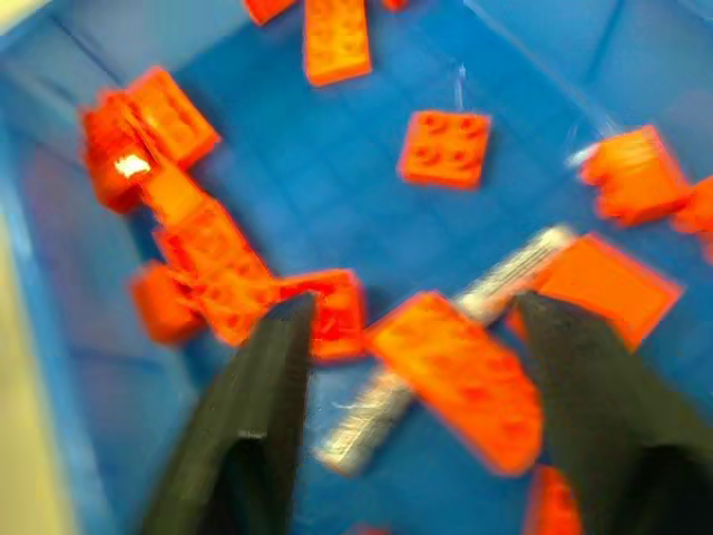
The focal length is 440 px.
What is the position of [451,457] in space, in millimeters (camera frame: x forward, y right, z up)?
(140, 32, -61)

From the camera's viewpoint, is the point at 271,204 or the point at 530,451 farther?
the point at 271,204

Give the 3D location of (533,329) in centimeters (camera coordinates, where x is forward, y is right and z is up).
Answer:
(9.2, 3.8, -1.3)

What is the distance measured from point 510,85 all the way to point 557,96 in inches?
0.79

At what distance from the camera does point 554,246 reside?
0.509ft

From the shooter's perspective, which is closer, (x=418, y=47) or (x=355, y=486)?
(x=355, y=486)

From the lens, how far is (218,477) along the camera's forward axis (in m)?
0.056

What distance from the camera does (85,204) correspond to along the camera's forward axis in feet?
0.653

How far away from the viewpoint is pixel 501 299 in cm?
15.4

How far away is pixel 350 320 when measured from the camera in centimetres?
15.8

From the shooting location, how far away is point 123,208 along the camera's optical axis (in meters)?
0.210

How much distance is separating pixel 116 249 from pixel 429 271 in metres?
0.140

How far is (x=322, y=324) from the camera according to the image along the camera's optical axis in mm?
158

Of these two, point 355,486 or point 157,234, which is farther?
point 157,234

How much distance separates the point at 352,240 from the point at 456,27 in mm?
118

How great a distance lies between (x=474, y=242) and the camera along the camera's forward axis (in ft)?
0.559

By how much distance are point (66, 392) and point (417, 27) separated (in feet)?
0.695

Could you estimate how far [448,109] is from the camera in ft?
0.641

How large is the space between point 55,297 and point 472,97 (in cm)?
18.2

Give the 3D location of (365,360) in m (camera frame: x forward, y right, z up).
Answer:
(0.161, 0.006, -0.034)

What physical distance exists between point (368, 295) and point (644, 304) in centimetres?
9.1
